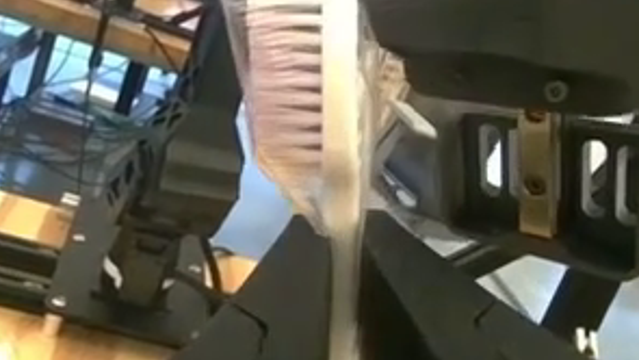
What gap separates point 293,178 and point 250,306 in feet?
0.107

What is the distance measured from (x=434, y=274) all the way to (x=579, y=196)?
0.114 m

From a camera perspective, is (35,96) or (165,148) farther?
(35,96)

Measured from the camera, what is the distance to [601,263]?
17.8 cm

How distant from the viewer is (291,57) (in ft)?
0.338

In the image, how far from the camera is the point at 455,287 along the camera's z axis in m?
0.081

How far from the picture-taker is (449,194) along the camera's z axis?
202 mm

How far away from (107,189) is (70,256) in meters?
0.073

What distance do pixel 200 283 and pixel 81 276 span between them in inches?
3.78

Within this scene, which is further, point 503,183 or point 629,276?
point 503,183

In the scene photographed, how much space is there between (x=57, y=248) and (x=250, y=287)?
0.549 meters

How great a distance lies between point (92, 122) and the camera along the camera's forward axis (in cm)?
275.5

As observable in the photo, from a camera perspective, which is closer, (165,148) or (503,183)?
(503,183)

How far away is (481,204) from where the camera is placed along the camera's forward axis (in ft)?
0.669

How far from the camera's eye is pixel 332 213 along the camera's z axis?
9.9 centimetres

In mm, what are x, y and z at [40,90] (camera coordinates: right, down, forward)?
(-1078, -345, 2623)

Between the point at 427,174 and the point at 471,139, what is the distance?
0.017 m

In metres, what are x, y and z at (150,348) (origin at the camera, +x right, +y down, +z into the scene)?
(-0.129, 0.127, 0.541)

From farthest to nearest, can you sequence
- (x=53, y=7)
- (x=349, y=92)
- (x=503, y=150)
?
(x=53, y=7) > (x=503, y=150) > (x=349, y=92)

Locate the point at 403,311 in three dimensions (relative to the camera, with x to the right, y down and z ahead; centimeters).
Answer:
(0.9, 1.4, 7.6)

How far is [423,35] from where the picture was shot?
0.447 feet

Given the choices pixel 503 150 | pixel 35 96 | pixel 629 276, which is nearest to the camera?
pixel 629 276

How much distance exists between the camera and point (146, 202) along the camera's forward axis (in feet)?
1.634
